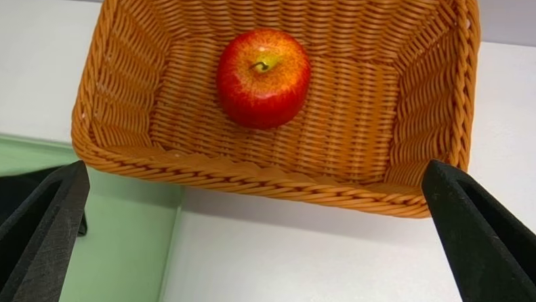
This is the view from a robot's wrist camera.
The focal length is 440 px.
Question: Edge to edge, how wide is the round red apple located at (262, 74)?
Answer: 7.2 cm

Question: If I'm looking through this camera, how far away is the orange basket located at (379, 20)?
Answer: 37.1 cm

